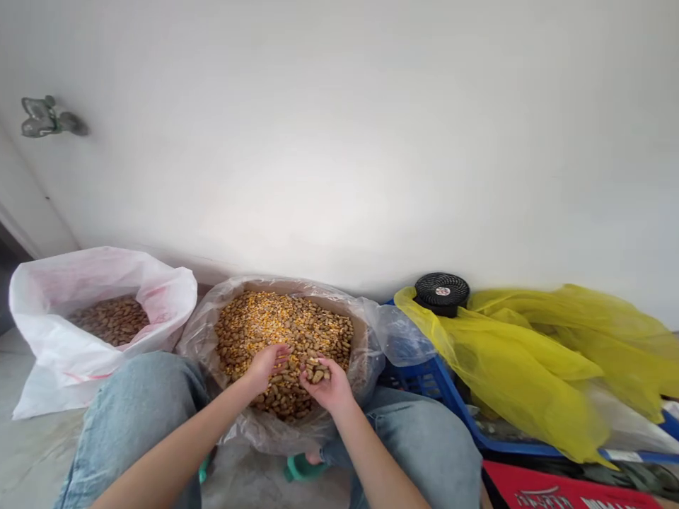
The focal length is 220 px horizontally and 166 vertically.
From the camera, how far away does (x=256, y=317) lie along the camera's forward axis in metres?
0.64

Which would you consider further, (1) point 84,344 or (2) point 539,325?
(2) point 539,325

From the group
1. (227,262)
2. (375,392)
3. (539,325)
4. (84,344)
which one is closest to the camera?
(84,344)

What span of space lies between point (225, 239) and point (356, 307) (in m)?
0.51

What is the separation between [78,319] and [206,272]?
17.07 inches

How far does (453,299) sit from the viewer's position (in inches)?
30.07

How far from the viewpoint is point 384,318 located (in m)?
0.69

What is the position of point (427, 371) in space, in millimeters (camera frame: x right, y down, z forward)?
(210, 394, 629)

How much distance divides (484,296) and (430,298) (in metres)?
0.19

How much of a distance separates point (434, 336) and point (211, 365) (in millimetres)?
525

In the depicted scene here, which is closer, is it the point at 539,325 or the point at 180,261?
the point at 180,261

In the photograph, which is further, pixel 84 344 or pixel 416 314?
pixel 416 314

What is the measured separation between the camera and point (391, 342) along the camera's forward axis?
640 mm

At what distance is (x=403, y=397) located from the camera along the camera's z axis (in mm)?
537

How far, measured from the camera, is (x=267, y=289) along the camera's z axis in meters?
0.73

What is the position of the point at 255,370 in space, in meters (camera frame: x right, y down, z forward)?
(-0.139, 0.252, 0.346)

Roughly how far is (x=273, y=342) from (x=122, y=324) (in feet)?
1.65

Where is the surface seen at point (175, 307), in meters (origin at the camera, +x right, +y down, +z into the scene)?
(-0.445, 0.193, 0.527)

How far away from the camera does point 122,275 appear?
51.5 centimetres

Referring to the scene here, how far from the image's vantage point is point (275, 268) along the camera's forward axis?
721mm

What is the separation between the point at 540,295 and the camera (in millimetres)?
827

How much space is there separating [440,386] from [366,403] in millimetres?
179

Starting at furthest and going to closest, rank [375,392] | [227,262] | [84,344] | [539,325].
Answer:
[539,325] → [227,262] → [375,392] → [84,344]
